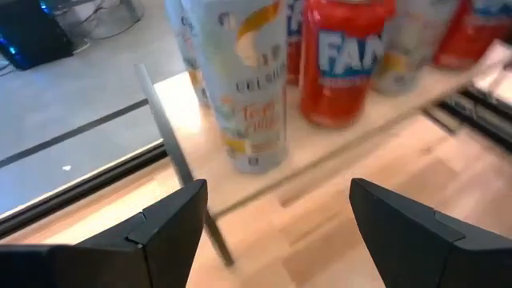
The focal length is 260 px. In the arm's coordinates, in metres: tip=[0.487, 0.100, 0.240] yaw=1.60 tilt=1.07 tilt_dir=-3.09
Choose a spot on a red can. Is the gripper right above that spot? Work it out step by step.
Red can: at (344, 56)
Going straight down, the gripper lands: below the picture
Offset right in the picture: about 0.053 m
Offset up in the picture: about 0.113 m
Picture right, in the arm's axes = (cos(yaw), sin(yaw)) = (cos(1.60), sin(1.60)) = (-0.029, 1.000)
Picture up, in the arm's axes = (-sin(yaw), cos(yaw)) = (-1.000, -0.029)
Move = offset right * picture right + offset up * picture up = 0.053 * (-0.029, 1.000) + 0.113 * (-1.000, -0.029) = (-0.115, 0.050) m
New position = tip + move = (0.487, 0.100) + (-0.115, 0.050) = (0.372, 0.150) m
Distance to move = sqrt((-0.115)^2 + 0.050^2) = 0.125 m
Lined up (within 0.02 m)? 0.125 >= 0.02, so no
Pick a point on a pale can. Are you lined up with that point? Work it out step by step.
Pale can: at (249, 89)
Going straight down, the gripper lands: below the picture
Offset right in the picture: about -0.014 m
Offset up in the picture: about 0.069 m
Picture right, in the arm's axes = (cos(yaw), sin(yaw)) = (cos(1.60), sin(1.60)) = (-0.029, 1.000)
Picture up, in the arm's axes = (-sin(yaw), cos(yaw)) = (-1.000, -0.029)
Move = offset right * picture right + offset up * picture up = -0.014 * (-0.029, 1.000) + 0.069 * (-1.000, -0.029) = (-0.069, -0.016) m
New position = tip + move = (0.487, 0.100) + (-0.069, -0.016) = (0.418, 0.084) m
Distance to move = sqrt((-0.069)^2 + (-0.016)^2) = 0.071 m
Lined up (within 0.02 m)? 0.071 >= 0.02, so no
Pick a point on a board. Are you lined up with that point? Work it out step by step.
Board: at (400, 108)
Going straight down, the gripper lands: below the picture
Offset right in the picture: about 0.134 m
Offset up in the picture: about 0.148 m
Picture right, in the arm's axes = (cos(yaw), sin(yaw)) = (cos(1.60), sin(1.60)) = (-0.029, 1.000)
Picture up, in the arm's axes = (-sin(yaw), cos(yaw)) = (-1.000, -0.029)
Move = offset right * picture right + offset up * picture up = 0.134 * (-0.029, 1.000) + 0.148 * (-1.000, -0.029) = (-0.152, 0.130) m
New position = tip + move = (0.487, 0.100) + (-0.152, 0.130) = (0.335, 0.230) m
Distance to move = sqrt((-0.152)^2 + 0.130^2) = 0.200 m
Lined up (within 0.02 m)? 0.200 >= 0.02, so no
